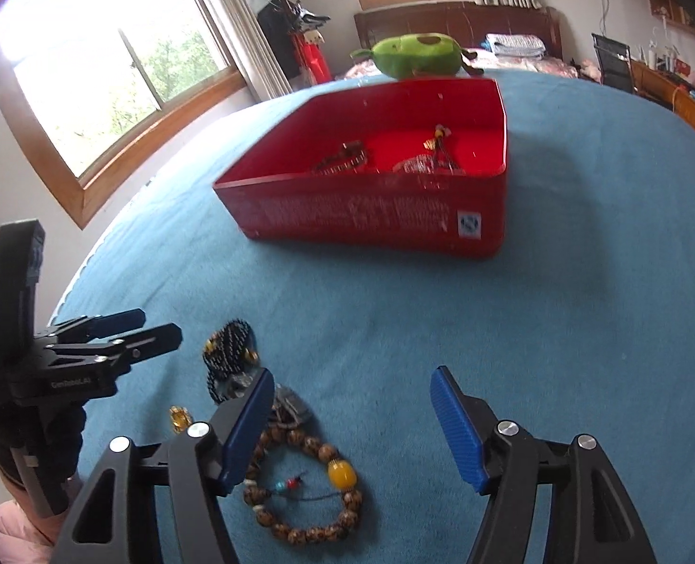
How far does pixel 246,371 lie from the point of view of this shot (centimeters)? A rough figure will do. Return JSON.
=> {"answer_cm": 19}
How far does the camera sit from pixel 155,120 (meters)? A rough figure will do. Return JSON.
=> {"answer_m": 1.22}
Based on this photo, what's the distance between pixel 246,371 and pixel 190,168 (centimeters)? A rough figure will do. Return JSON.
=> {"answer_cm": 57}
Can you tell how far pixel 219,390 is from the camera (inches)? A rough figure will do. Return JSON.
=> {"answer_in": 7}
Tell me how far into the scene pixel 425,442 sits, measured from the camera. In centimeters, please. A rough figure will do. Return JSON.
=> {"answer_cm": 13}
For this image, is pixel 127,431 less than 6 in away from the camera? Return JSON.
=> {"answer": false}
